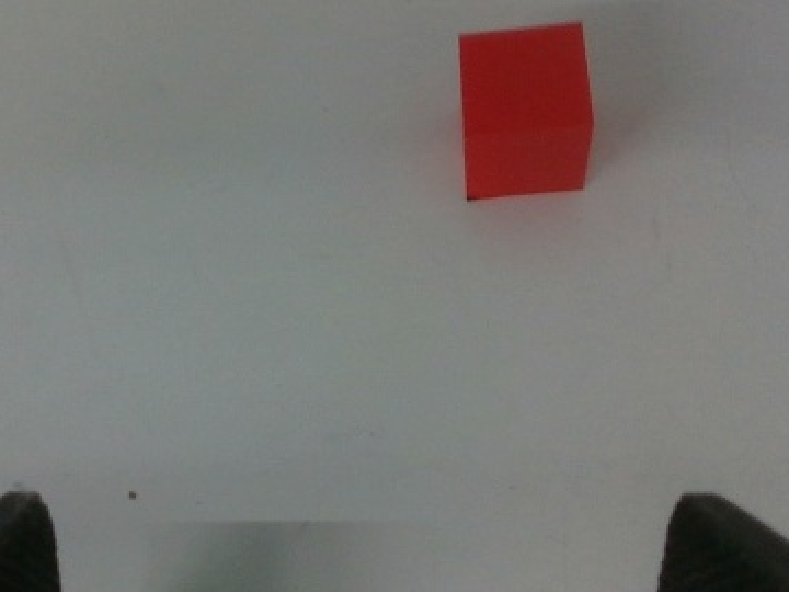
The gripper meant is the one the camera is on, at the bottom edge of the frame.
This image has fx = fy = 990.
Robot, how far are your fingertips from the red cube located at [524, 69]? I'd put it at 320 mm.
